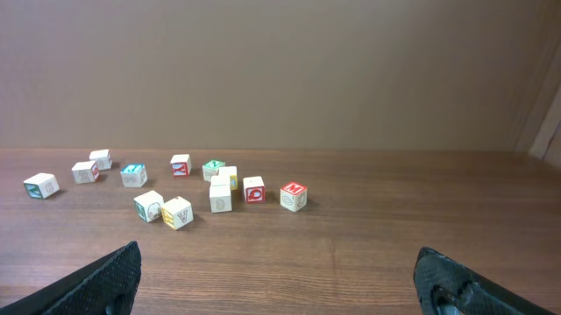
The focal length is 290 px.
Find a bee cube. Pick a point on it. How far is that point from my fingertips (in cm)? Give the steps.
Where the fingertips would meet: at (277, 261), depth ≈ 9.5 cm
Bee cube: at (41, 185), depth ≈ 45.1 cm
Ahead = object depth − fingertip depth = 45.1 − 9.5 = 35.6 cm
Right of the fingertips ≈ -37.8 cm
Down from the fingertips ≈ 1.1 cm
Straight-line distance = √(ahead² + right² + down²) = √(35.6² + (-37.8)² + 1.1²) = 51.9 cm
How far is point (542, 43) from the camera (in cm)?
52.7
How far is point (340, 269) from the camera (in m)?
0.323
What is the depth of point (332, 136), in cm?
62.2
